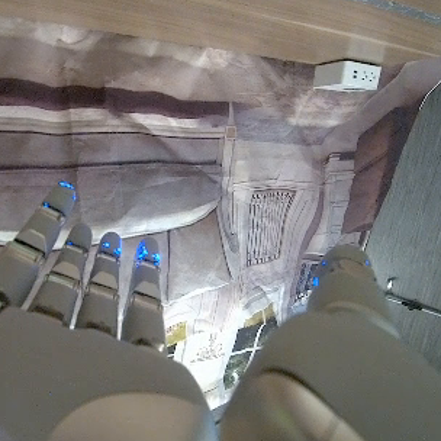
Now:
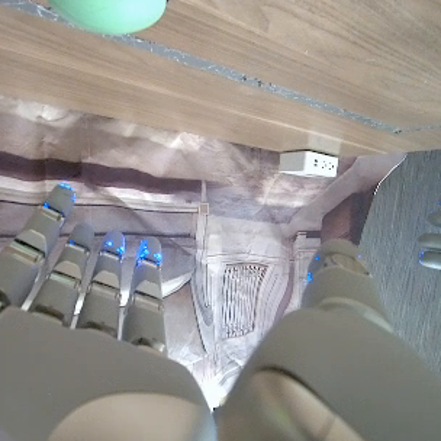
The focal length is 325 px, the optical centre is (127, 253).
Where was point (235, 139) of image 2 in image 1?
[266, 53]
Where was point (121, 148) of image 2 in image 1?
[144, 70]
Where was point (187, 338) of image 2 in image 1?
[214, 265]
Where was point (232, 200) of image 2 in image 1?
[261, 122]
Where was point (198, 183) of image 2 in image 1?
[225, 105]
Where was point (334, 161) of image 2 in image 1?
[376, 71]
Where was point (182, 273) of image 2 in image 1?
[207, 201]
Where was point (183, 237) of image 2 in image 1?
[209, 164]
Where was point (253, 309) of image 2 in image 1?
[279, 236]
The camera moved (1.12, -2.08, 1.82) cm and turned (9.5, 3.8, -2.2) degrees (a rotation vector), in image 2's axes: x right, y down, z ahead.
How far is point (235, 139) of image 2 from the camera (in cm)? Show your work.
Same point in image 1: (266, 53)
Lens distortion: small, but non-square pixels can throw off triangulation
Estimated depth ≈ 70.4 cm
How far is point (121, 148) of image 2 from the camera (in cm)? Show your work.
Same point in image 1: (144, 70)
Lens distortion: small, but non-square pixels can throw off triangulation
Estimated depth ≈ 58.5 cm
